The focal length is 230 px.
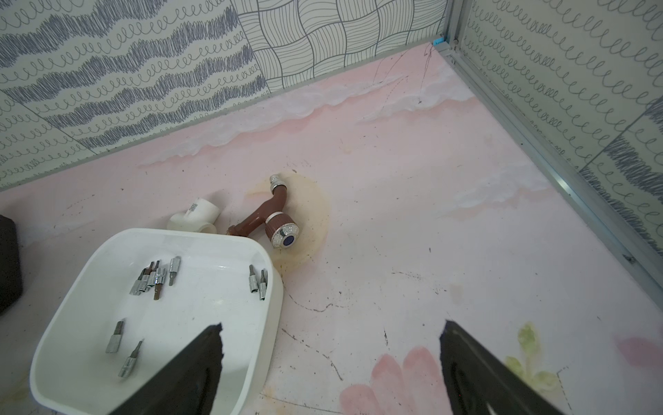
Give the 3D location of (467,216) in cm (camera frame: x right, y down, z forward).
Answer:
(17.0, 1.6, 28.5)

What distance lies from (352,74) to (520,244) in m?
0.378

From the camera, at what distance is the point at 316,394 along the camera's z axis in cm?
23.2

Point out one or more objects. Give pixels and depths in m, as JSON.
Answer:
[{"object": "brown tap", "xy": [277, 218], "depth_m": 0.294}, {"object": "white pipe elbow", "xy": [195, 217], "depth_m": 0.320}]

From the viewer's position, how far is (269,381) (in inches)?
9.62

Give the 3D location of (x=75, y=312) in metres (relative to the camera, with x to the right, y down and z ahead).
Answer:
(-0.290, 0.118, 0.266)

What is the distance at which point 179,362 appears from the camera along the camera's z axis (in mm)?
73

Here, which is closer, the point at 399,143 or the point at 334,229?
the point at 334,229

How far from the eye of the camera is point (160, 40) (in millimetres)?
386

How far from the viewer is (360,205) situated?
1.047ft

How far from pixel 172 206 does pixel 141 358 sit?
201 mm

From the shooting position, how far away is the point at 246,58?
0.440 m

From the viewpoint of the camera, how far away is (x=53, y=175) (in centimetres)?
48.9

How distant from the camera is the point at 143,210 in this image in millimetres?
393

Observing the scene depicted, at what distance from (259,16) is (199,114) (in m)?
0.227

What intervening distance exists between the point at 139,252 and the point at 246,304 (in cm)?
17.0

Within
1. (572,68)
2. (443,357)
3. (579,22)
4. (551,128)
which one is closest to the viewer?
(443,357)

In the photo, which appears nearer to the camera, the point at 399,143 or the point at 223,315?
the point at 223,315
